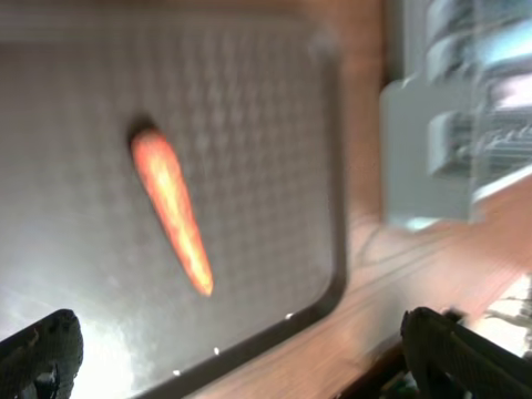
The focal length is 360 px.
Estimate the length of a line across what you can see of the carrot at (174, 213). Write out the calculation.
Actual size ≈ 2.4 cm
Edge pixels: (160, 219), (191, 207)
Size in pixels = sqrt((191 - 160)^2 + (219 - 207)^2) = 33 px
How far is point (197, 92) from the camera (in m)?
0.277
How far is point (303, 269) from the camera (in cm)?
37.2
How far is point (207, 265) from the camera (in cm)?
28.3
